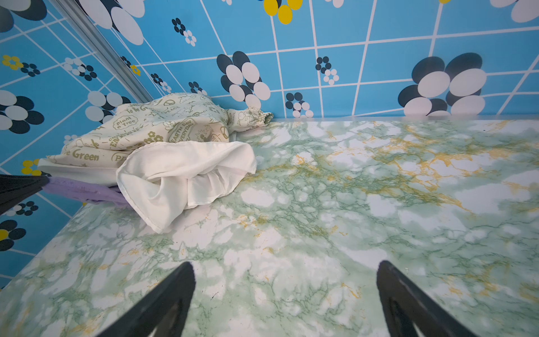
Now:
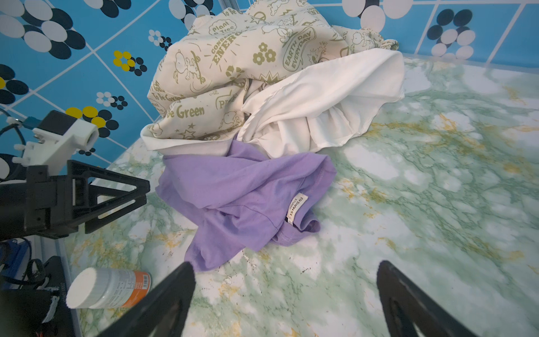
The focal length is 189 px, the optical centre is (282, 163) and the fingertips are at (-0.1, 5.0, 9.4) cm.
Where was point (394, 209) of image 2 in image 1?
[272, 225]
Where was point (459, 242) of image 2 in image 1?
[307, 232]
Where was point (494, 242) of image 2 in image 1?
[324, 225]
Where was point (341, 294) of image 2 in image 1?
[239, 301]
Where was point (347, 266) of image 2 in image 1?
[243, 278]
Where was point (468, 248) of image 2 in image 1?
[312, 234]
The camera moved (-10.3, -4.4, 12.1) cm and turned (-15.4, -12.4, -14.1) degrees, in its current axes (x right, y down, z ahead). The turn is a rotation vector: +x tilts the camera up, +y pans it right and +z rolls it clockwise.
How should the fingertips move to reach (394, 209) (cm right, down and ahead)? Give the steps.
Match in image 1: (272, 225)
Lens distortion: small
Without the rotation = (272, 225) rotated by (15.4, 12.4, 14.1) degrees = (304, 173)
Disparity in x = 304 - 394 = -90 px
Pixels from centre = 304 - 282 = 22 px
Depth = (focal length * move right - pixels from centre * move ahead) / disparity = (189 * (-10.3) - 22 * 12.1) / (-90) = (-1946.7 - 266.2) / (-90) = -2212.9 / (-90) = 24.6 cm
Right of the camera: about 14.4 cm
Down from the camera: about 5.7 cm
Offset = (right, down, depth) - fingertips = (14.4, 5.7, 24.6) - (-0.1, 5.0, 9.4) = (14.5, 0.7, 15.2) cm
If I closed now, would that point be between the fingertips? no
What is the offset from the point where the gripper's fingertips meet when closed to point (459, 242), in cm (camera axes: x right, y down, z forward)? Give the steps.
Match in image 1: (307, 232)
Lens distortion: small
Without the rotation = (307, 232) rotated by (15.4, 12.4, 14.1) degrees = (336, 189)
Disparity in x = 336 - 459 = -123 px
Pixels from centre = 336 - 282 = 54 px
Depth = (focal length * move right - pixels from centre * move ahead) / disparity = (189 * (-10.3) - 54 * 12.1) / (-123) = (-1946.7 - 653.4) / (-123) = -2600.1 / (-123) = 21.1 cm
Right of the camera: about 19.7 cm
Down from the camera: about 8.4 cm
Offset = (right, down, depth) - fingertips = (19.7, 8.4, 21.1) - (-0.1, 5.0, 9.4) = (19.8, 3.4, 11.7) cm
If I closed now, would that point be between the fingertips? no
